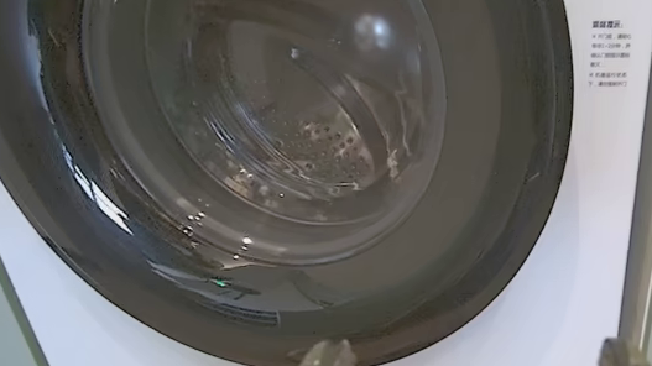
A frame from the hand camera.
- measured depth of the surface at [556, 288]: 52.6cm
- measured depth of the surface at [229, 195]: 60.4cm
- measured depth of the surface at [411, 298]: 52.8cm
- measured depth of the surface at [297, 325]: 57.5cm
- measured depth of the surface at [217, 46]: 55.3cm
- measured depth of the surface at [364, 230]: 55.7cm
